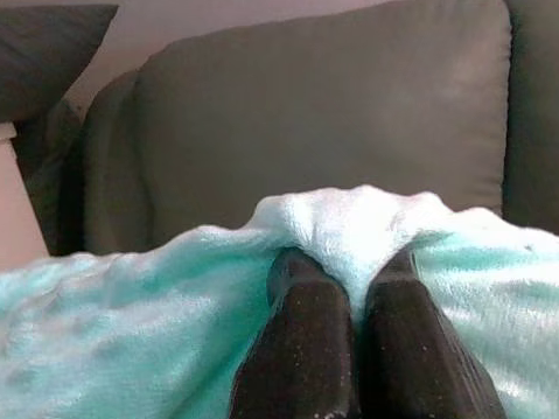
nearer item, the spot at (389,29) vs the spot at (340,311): The spot at (340,311)
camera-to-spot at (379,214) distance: 10.4 cm
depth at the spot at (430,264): 10.5 cm
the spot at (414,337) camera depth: 6.4 cm
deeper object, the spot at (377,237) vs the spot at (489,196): The spot at (489,196)
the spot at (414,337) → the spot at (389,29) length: 61.8 cm
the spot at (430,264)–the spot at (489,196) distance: 55.4 cm
